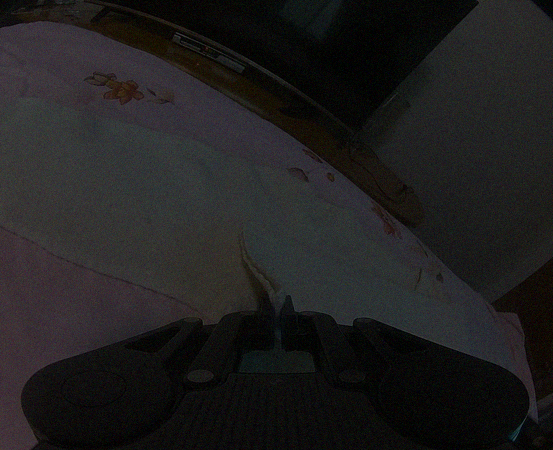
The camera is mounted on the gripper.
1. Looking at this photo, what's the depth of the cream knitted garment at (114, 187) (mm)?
131 millimeters
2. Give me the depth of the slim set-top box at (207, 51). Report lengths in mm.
612 millimeters
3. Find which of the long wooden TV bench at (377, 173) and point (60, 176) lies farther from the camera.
the long wooden TV bench at (377, 173)
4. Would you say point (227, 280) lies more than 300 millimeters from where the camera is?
no
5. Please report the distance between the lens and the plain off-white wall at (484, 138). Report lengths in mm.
809 millimeters
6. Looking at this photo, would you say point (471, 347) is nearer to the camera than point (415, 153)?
yes
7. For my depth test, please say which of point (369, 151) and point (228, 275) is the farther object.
point (369, 151)
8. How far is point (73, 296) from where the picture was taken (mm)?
86 millimeters
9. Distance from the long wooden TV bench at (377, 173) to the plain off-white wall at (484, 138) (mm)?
620 millimeters
